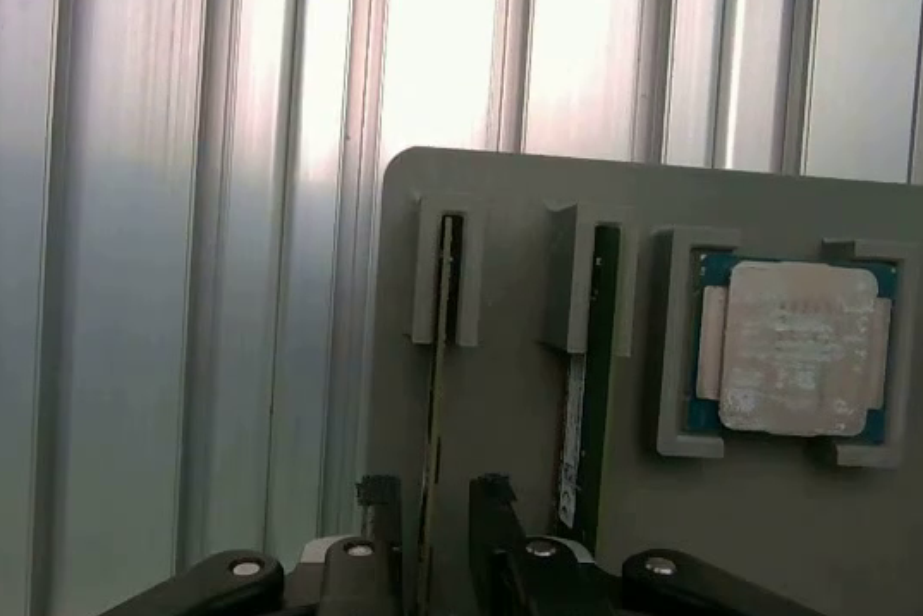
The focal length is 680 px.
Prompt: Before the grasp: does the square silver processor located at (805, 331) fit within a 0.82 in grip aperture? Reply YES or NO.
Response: NO

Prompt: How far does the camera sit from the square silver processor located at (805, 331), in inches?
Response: ~6.6 in

